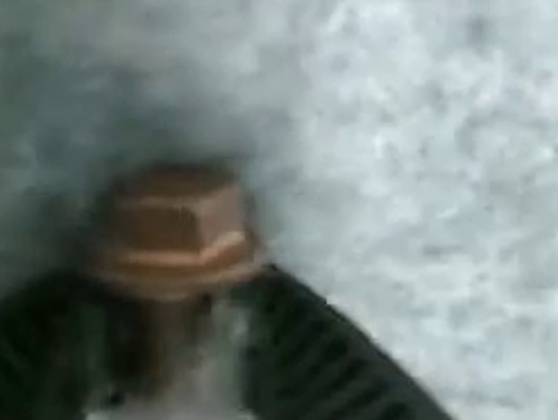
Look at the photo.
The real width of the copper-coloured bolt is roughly 20 mm.
